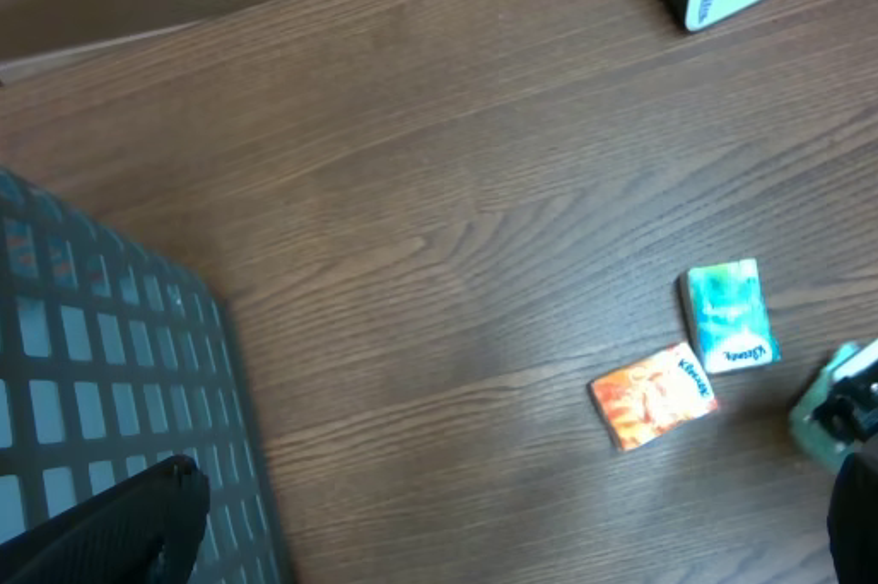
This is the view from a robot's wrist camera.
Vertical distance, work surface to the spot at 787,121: 0 mm.
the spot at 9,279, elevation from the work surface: 227 mm.
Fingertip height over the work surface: 322 mm.
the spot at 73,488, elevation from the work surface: 212 mm.
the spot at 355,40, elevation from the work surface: 0 mm.
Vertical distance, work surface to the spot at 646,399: 30 mm.
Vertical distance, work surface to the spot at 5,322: 233 mm.
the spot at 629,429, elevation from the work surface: 28 mm.
